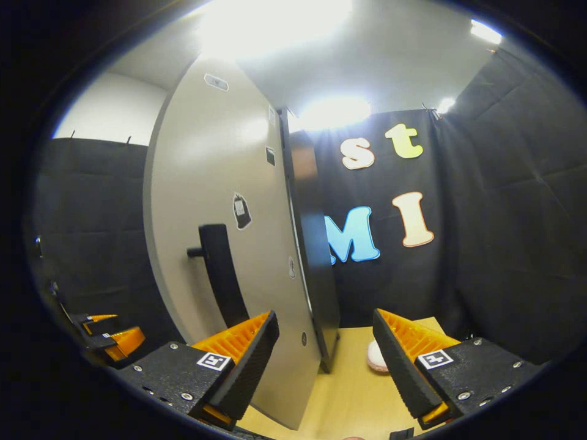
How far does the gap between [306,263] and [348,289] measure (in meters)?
0.566

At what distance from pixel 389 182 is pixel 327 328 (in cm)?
84.4

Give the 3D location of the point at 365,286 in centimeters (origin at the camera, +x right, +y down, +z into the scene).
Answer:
(34.2, 36.7, 84.7)

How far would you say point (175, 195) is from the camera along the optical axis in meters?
0.155

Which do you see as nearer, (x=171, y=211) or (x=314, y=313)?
(x=171, y=211)

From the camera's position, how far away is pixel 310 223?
51.3 centimetres

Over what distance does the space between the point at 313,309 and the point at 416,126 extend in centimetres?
129.0

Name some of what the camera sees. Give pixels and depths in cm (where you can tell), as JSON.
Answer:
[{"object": "dark bar handle", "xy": [220, 275]}, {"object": "pale plush toy", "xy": [374, 357], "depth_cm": 42.0}]

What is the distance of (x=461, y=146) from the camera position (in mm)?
656

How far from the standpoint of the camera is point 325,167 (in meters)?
1.079

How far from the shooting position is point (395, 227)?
2.810ft

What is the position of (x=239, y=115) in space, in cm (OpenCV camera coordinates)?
(-9.8, -19.8, 28.0)

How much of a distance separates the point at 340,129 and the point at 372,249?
87.4 cm

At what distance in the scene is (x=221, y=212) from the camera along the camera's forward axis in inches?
8.60

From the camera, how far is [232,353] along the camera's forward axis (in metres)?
0.081

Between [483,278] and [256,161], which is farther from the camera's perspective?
[483,278]

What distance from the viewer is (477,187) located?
1.903ft

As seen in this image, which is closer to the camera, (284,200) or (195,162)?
(195,162)
